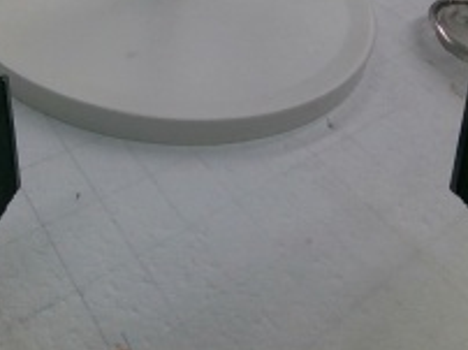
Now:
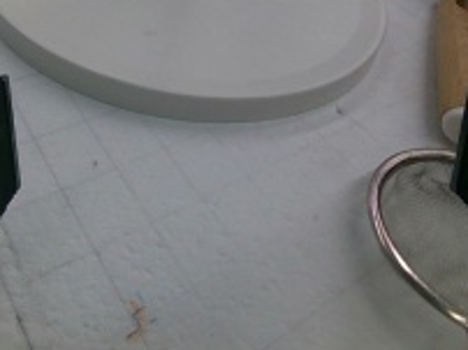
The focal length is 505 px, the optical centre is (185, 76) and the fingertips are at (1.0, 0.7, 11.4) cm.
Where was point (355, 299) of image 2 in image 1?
[352, 328]
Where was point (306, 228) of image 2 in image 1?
[300, 253]
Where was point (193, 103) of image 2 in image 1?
[177, 126]
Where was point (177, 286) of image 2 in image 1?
[164, 324]
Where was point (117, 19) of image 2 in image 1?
[97, 42]
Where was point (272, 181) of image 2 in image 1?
[262, 205]
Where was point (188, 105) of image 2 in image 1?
[173, 129]
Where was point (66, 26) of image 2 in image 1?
[45, 52]
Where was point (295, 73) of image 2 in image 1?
[283, 88]
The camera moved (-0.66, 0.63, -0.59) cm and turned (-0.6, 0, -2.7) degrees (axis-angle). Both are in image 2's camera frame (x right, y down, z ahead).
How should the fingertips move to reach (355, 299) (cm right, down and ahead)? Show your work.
In image 1: (352, 328)
Lens distortion: small
Corrected for the turn = (352, 328) rotated by (0.6, 0, 2.7) degrees = (339, 329)
Parallax in y = 329 − 299 = 30 px
Pixels from centre = 329 − 76 = 253 px
Depth = (focal length × move down − pixels from centre × move ahead) / parallax = (505 × 0.63 − 253 × (-0.59)) / 30 = (318.15 − (-149.27)) / 30 = 467.42 / 30 = 15.6 cm
Right of the camera = (x − centre x) × depth / focal length = (355 − 185) × 15.6 / 505 = 5.3 cm
Down from the camera = (y − centre y) × depth / focal length = (299 − 76) × 15.6 / 505 = 6.9 cm
From the fingertips = (right, down, depth) − fingertips = (5.3, 6.9, 15.6) − (1.0, 0.7, 11.4) = (4.3, 6.2, 4.2) cm
Between the fingers? no
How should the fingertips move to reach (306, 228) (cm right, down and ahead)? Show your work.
In image 1: (300, 253)
Lens distortion: small
Corrected for the turn = (300, 253) rotated by (0.6, 0, 2.7) degrees = (291, 252)
Parallax in y = 252 − 228 = 24 px
Pixels from centre = 252 − 76 = 176 px
Depth = (focal length × move down − pixels from centre × move ahead) / parallax = (505 × 0.63 − 176 × (-0.59)) / 24 = (318.15 − (-103.84)) / 24 = 421.99 / 24 = 17.6 cm
Right of the camera = (x − centre x) × depth / focal length = (306 − 185) × 17.6 / 505 = 4.2 cm
Down from the camera = (y − centre y) × depth / focal length = (228 − 76) × 17.6 / 505 = 5.3 cm
From the fingertips = (right, down, depth) − fingertips = (4.2, 5.3, 17.6) − (1.0, 0.7, 11.4) = (3.2, 4.6, 6.2) cm
Between the fingers? no
